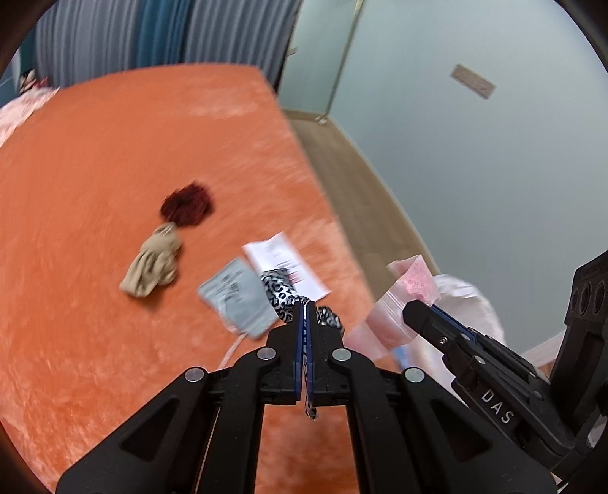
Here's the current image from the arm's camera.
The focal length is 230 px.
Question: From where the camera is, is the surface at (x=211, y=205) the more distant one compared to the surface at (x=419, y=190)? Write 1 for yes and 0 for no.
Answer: 0

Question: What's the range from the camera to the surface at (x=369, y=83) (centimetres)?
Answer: about 134.1cm

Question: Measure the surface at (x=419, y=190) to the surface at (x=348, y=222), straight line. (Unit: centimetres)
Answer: about 44.3cm

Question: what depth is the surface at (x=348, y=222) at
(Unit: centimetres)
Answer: about 118.6cm

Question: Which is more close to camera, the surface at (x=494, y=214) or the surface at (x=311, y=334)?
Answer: the surface at (x=311, y=334)

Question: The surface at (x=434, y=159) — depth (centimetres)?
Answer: about 101.5cm

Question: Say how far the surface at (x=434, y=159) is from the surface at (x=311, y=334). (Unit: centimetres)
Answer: about 123.8cm

